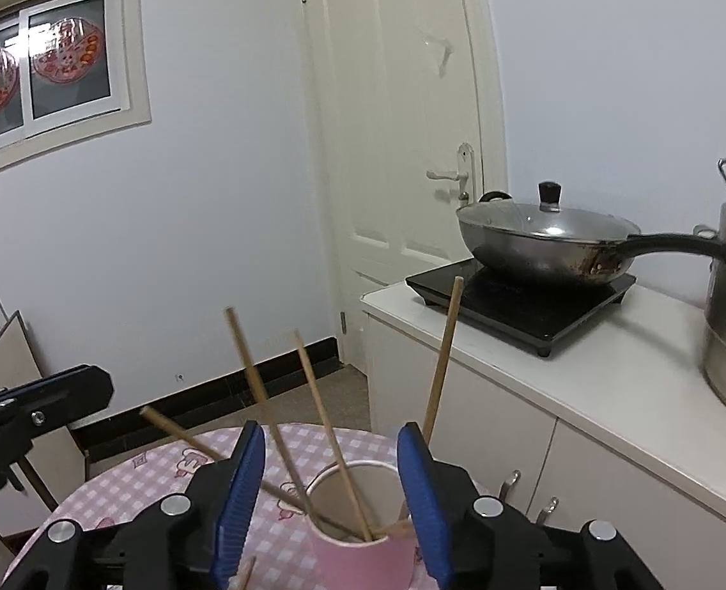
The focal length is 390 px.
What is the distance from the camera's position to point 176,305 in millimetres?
1498

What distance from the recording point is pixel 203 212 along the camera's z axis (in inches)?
57.79

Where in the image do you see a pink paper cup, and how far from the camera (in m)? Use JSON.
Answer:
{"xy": [363, 562], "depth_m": 0.214}

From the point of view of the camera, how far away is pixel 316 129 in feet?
5.156

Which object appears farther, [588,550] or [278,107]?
[278,107]

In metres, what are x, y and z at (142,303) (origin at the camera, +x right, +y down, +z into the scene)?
(-0.878, 0.018, 1.416)

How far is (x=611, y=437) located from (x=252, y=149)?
5.106 feet

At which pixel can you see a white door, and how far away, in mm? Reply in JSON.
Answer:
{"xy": [394, 108], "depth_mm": 1156}

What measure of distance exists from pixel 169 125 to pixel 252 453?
1.560m

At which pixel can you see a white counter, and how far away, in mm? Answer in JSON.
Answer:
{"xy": [618, 377], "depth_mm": 406}

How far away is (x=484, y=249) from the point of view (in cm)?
57.1

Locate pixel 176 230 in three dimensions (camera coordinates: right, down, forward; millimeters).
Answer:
(-725, -268, 1426)

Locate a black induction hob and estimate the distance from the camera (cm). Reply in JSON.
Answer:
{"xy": [523, 300], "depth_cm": 54.0}

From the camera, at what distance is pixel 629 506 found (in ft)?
0.996

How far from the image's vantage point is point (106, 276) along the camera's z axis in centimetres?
130.7

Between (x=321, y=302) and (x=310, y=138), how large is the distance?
0.760m

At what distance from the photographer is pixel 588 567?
0.057 meters

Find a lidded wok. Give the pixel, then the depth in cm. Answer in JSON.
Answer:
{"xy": [548, 236], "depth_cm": 47.5}

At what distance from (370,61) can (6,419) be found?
1365 millimetres

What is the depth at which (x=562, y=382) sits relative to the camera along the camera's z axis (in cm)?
41.2

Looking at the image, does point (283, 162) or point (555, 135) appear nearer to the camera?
point (555, 135)

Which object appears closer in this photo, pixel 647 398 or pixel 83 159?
pixel 647 398
